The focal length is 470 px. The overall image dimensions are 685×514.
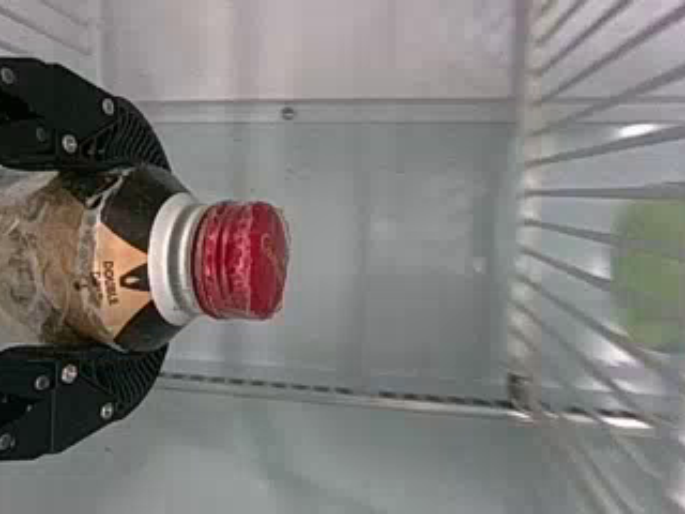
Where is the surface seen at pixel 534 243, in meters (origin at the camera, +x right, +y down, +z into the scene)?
(0.110, -0.008, 0.275)

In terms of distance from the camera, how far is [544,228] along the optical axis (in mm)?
250

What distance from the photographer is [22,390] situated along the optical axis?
0.111 metres

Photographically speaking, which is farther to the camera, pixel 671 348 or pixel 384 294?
pixel 384 294

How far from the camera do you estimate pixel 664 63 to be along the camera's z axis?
0.912 feet

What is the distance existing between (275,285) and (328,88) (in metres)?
0.195

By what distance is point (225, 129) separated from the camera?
31.9 cm

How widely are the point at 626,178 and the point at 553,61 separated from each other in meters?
0.102

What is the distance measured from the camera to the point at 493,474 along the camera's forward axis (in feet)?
0.726

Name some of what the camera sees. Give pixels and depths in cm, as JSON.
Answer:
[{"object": "red screw cap", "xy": [240, 260], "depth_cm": 14.3}]

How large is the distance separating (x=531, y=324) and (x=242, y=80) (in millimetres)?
239

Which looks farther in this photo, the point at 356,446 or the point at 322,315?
the point at 322,315

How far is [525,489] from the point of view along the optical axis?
0.210m

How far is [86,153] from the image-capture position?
5.47 inches

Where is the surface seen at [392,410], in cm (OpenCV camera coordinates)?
(3.0, 9.2, 28.2)

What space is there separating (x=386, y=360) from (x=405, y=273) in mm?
63

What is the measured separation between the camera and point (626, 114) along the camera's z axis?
286 mm

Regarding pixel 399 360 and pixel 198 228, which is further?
pixel 399 360
